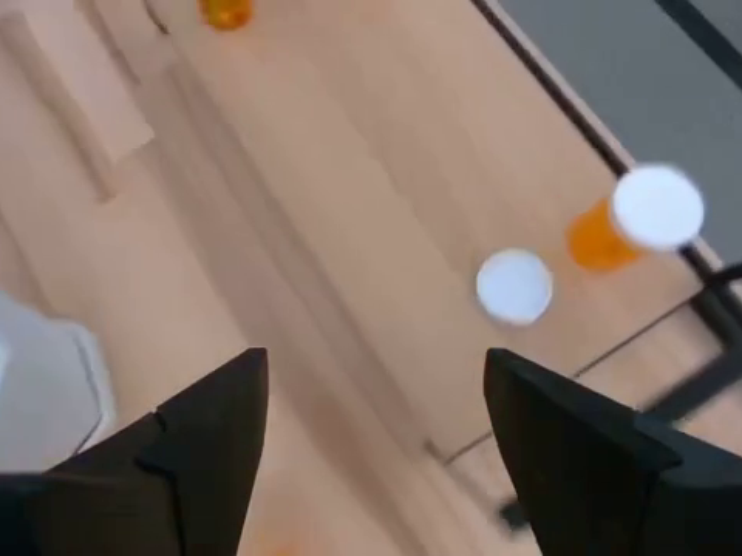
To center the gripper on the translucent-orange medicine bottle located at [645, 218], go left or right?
Right, as far as I can tell.
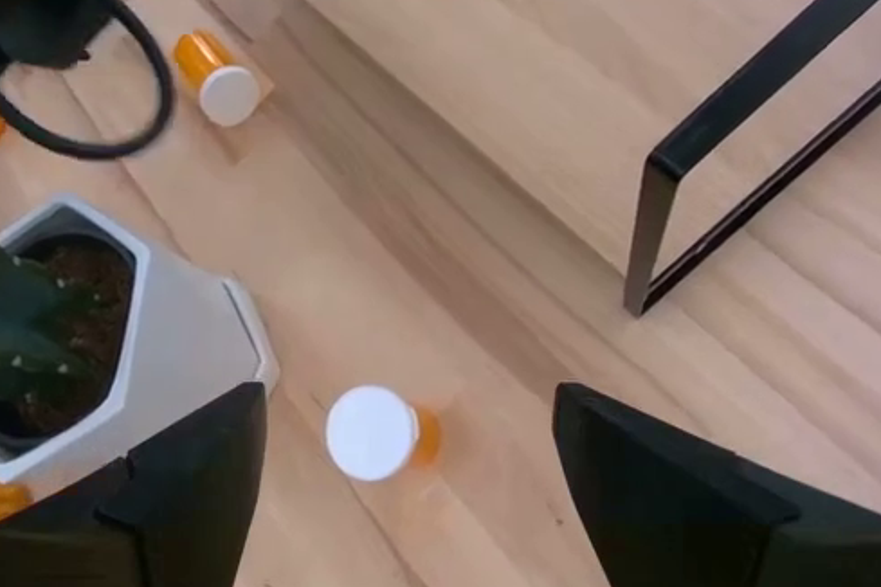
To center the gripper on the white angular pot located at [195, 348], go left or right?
Left, as far as I can tell.
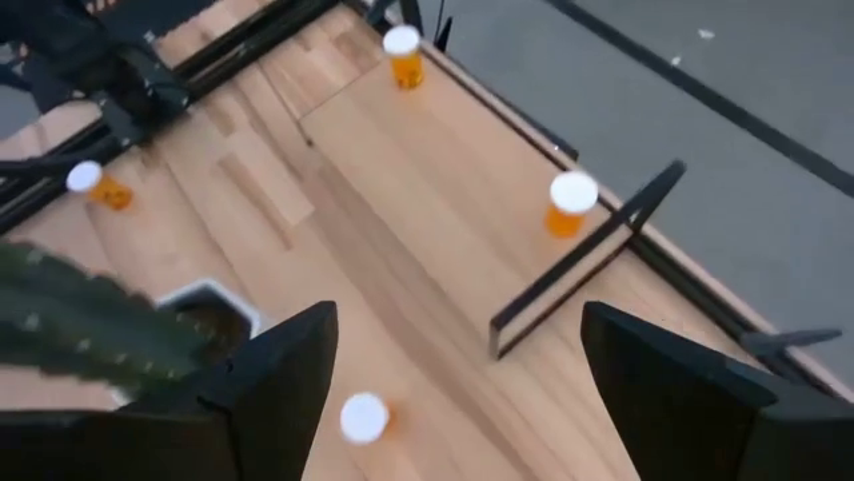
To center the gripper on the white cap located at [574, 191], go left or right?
Right, as far as I can tell.
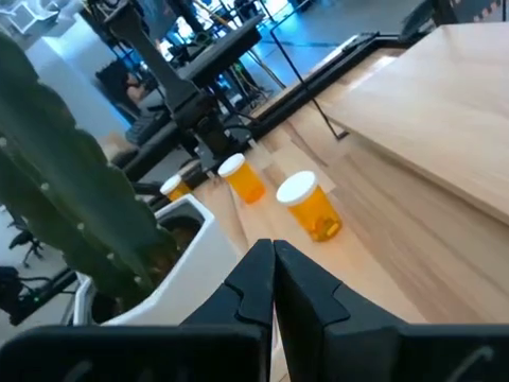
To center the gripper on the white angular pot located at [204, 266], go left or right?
Left, as far as I can tell.
